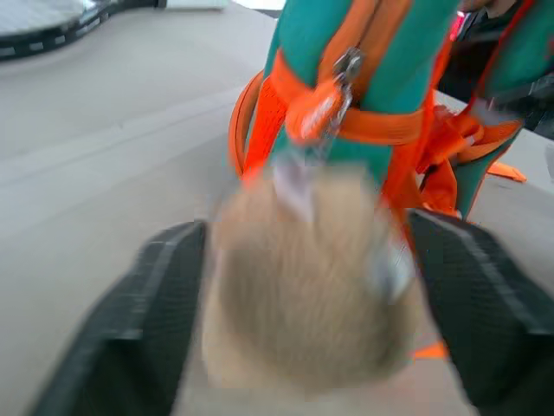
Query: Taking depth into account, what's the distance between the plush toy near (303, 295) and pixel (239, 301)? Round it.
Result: 2 cm.
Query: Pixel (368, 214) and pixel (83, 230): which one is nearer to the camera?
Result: Pixel (368, 214).
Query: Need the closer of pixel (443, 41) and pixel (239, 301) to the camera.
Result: Pixel (239, 301).
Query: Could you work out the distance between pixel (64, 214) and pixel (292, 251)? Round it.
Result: 16 cm.
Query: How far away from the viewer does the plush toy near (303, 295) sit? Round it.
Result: 9 cm.
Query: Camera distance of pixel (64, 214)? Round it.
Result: 19 cm.
